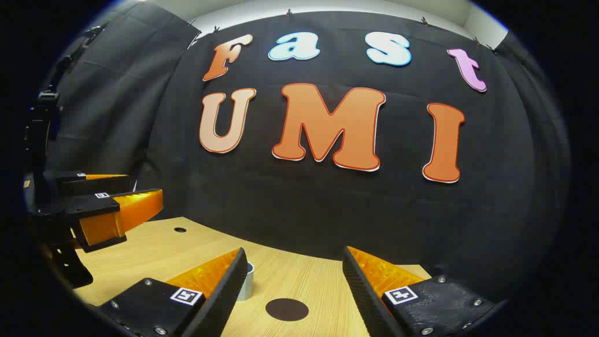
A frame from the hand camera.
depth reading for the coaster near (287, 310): 30.1 centimetres
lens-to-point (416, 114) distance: 49.7 centimetres
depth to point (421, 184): 49.2 centimetres
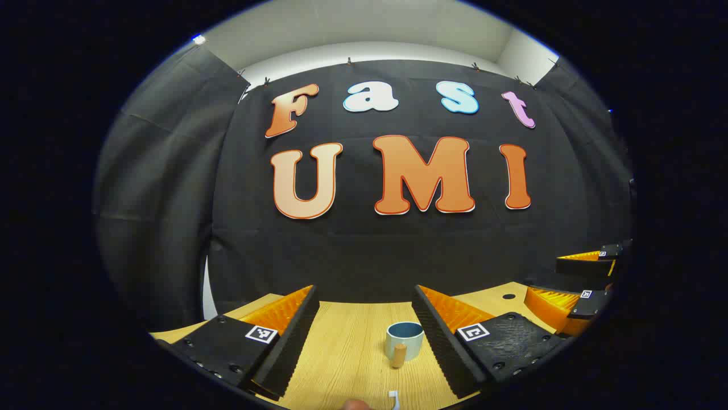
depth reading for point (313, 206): 65.7 centimetres
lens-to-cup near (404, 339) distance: 26.9 centimetres
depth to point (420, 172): 62.4 centimetres
